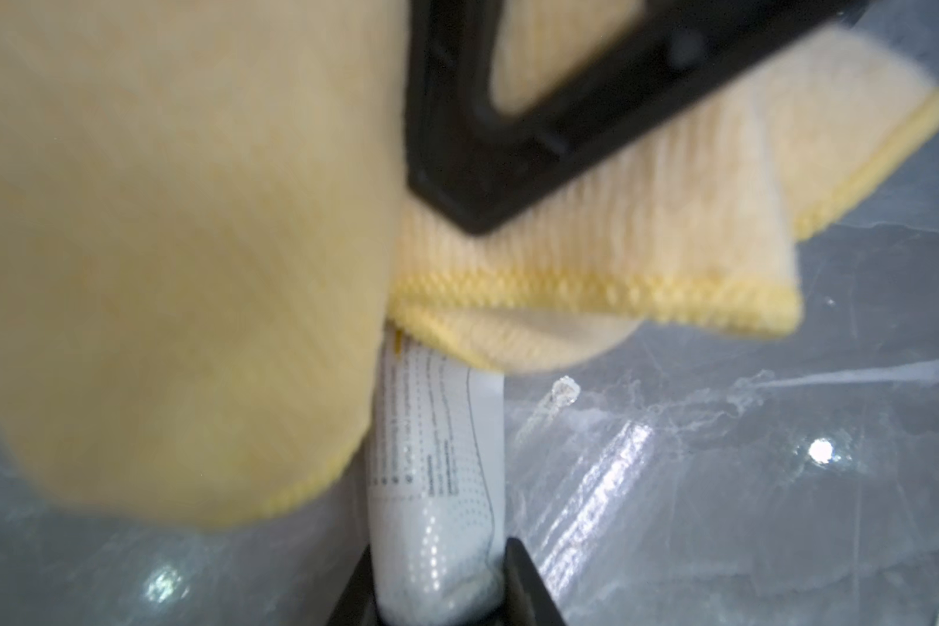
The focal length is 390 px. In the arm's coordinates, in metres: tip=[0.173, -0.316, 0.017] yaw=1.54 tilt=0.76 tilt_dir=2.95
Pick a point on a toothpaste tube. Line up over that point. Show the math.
Toothpaste tube: pixel (437, 480)
Going straight down, the gripper lands at: (445, 560)
Error right in the picture ≈ -0.005 m
Error up in the picture ≈ 0.018 m
Picture right, in the arm's axes = (cos(yaw), sin(yaw)) = (cos(1.54), sin(1.54)) = (0.031, 1.000)
Picture up, in the arm's axes = (-sin(yaw), cos(yaw)) = (-1.000, 0.031)
Move = error right × picture right + error up × picture up = -0.005 × (0.031, 1.000) + 0.018 × (-1.000, 0.031) = (-0.018, -0.004) m
Target = tip + move = (0.173, -0.316) + (-0.018, -0.004) = (0.155, -0.320) m
Length of the move = √((-0.018)² + (-0.004)²) = 0.018 m
Lined up before the move (within 0.02 m)? 0.018 < 0.02, so yes
